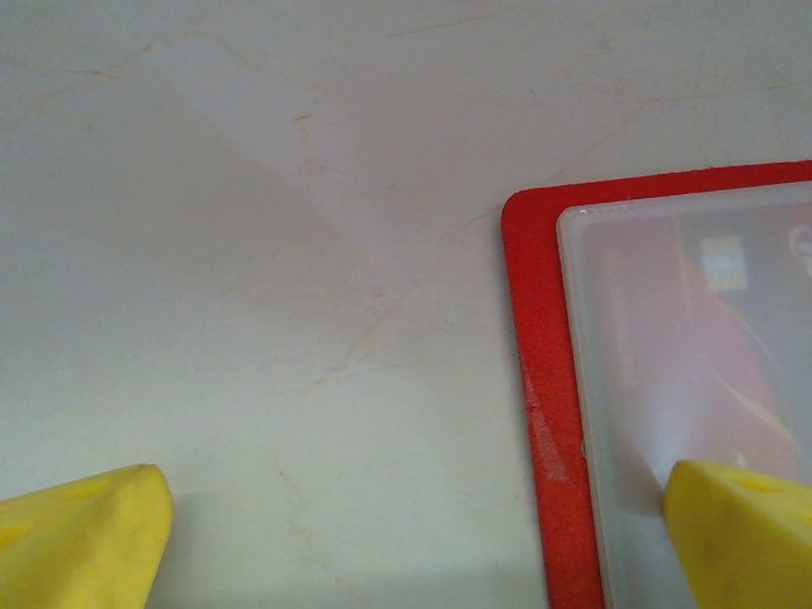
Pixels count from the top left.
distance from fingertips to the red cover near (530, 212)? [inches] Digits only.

2.4

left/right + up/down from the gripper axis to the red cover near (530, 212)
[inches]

right: 1.0, then up: 1.7

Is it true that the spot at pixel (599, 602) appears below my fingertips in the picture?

yes

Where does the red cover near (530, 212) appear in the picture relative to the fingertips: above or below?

above

